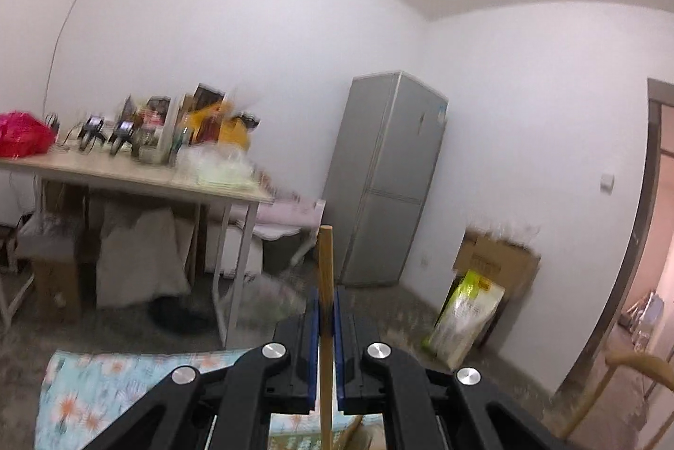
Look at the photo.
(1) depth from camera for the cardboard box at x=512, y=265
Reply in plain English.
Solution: 1.41 metres.
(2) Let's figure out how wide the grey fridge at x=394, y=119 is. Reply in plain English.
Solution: Just about 0.84 metres.
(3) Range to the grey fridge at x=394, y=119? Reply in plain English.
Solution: Its depth is about 1.93 metres.
